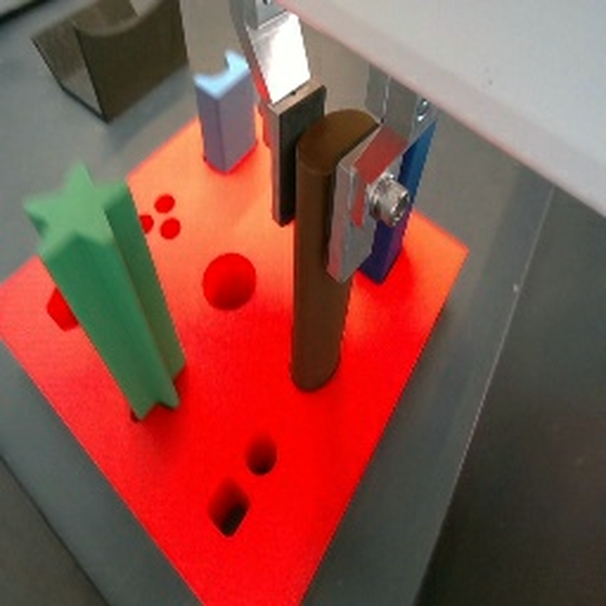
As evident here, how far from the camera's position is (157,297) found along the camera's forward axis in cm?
16.9

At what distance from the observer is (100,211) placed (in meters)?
0.126

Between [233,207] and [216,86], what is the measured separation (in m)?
0.062

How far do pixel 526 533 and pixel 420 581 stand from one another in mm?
71

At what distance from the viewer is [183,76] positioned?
433mm

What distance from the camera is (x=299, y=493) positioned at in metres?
0.186

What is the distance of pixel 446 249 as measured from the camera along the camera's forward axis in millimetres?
261

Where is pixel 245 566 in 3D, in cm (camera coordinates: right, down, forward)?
(-2.4, 9.1, 17.1)

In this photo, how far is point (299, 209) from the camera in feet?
0.438

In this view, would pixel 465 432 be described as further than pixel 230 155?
No

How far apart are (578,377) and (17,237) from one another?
0.415 m

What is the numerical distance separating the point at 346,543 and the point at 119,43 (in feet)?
1.298

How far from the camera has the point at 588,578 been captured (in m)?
0.132

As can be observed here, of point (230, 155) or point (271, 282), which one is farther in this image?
point (230, 155)

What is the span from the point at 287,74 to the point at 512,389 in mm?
213

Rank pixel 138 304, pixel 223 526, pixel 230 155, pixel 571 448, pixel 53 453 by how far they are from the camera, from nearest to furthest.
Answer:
pixel 138 304
pixel 571 448
pixel 223 526
pixel 53 453
pixel 230 155

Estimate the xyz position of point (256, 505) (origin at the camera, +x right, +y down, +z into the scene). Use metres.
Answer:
(-0.019, 0.074, 0.183)

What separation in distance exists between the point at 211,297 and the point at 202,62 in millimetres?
293

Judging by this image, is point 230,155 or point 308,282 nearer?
point 308,282

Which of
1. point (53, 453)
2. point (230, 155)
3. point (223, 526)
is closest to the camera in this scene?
point (223, 526)

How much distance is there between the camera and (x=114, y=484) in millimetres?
185

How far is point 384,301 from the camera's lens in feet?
0.786

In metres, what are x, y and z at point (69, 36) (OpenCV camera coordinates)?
(-0.254, -0.227, 0.413)
